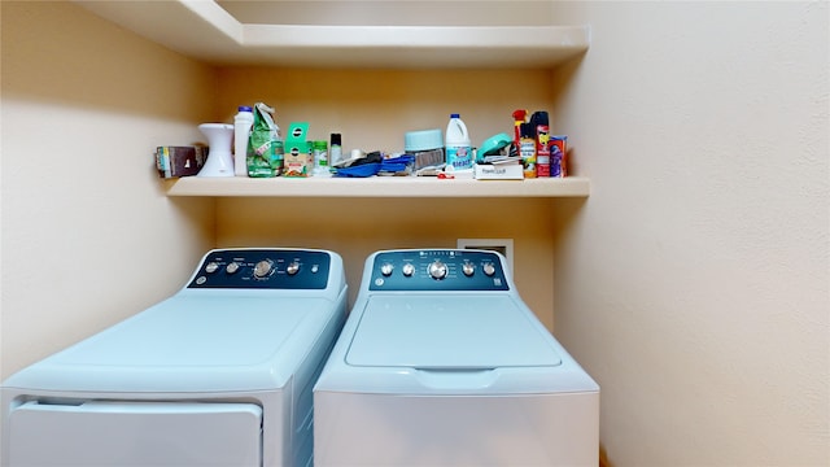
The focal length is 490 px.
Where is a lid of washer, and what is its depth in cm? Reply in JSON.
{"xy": [450, 335], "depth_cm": 147.2}
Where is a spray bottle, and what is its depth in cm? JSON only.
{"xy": [541, 143], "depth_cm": 200.1}
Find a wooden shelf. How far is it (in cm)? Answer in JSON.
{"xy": [381, 188], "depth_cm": 192.7}
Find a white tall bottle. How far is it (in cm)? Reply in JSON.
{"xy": [241, 139], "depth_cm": 201.3}
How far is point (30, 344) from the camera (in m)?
1.387
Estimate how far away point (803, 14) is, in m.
1.038
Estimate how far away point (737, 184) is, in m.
1.187
